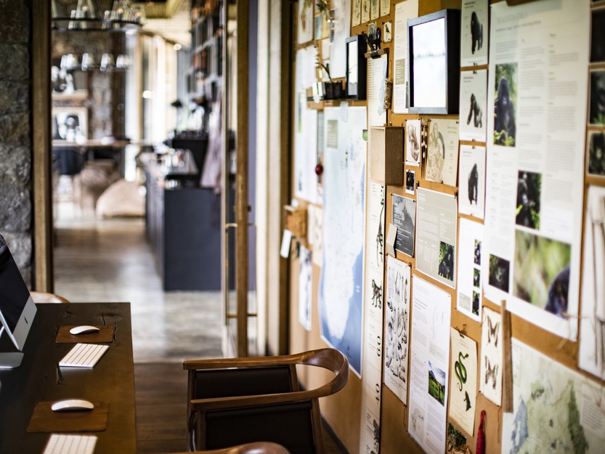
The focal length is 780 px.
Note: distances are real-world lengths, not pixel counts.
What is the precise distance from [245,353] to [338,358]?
1949 millimetres

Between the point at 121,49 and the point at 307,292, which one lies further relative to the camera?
the point at 121,49

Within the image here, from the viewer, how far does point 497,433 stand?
2232 mm

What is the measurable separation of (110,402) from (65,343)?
69 cm

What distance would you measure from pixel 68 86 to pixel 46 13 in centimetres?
1016

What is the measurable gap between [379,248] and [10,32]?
100 inches

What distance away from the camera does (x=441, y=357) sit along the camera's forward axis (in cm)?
262

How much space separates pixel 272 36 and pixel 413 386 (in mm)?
2514

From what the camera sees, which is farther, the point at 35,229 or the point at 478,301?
the point at 35,229

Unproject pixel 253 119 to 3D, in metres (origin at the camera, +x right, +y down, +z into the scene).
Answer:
(-0.43, -0.95, 6.85)

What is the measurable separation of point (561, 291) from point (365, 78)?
1607 millimetres

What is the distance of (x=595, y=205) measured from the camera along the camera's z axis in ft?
5.72

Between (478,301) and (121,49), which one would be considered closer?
(478,301)

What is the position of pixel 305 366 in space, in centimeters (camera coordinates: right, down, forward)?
(2, 80, 445)

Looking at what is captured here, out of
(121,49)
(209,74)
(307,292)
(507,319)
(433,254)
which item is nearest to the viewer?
(507,319)

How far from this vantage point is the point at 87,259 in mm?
8776

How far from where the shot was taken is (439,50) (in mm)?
2435

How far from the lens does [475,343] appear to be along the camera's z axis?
7.76 ft

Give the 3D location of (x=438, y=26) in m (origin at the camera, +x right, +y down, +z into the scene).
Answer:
(0.42, -0.62, 2.43)

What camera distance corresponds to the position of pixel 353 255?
3.49 metres

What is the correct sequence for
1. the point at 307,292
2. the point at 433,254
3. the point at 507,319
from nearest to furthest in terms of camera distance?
1. the point at 507,319
2. the point at 433,254
3. the point at 307,292

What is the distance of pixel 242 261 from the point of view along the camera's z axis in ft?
15.1

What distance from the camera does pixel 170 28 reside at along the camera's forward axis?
12.7m
